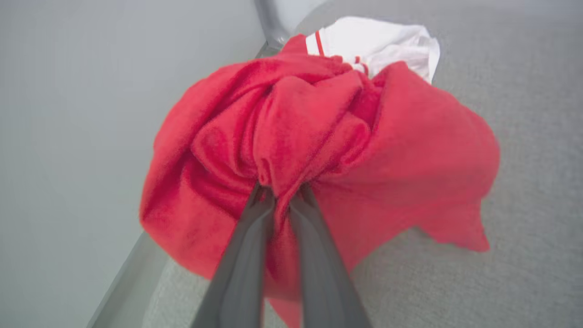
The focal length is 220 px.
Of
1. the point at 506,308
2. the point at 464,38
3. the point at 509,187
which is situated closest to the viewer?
the point at 506,308

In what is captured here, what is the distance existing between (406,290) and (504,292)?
6.5cm

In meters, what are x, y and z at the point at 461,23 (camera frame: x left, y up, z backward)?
(-0.210, 0.162, -0.257)

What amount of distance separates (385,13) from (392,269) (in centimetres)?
31.4

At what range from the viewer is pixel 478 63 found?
222mm

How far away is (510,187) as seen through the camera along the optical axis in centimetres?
16.6

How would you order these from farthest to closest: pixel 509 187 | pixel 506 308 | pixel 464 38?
pixel 464 38, pixel 509 187, pixel 506 308

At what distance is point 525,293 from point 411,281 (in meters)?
0.07

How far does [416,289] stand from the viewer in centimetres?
15.4

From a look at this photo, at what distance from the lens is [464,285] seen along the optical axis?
0.15 metres

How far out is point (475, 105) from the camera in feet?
0.66

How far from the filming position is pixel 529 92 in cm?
19.7

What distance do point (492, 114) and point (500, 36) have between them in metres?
0.12

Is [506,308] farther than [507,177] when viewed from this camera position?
No

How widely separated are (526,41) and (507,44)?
2.4 centimetres

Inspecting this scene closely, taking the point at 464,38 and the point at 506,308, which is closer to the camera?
the point at 506,308

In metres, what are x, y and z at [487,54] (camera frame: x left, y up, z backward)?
(-0.213, 0.110, -0.226)

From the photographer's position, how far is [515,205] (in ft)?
0.52

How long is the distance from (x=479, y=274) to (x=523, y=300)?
0.03 meters

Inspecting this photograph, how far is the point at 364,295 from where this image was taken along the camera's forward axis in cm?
15.9

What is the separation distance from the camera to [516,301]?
0.14 m

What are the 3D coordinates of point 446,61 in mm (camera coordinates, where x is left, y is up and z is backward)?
(-168, 102, -230)

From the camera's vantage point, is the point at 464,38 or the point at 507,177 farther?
the point at 464,38
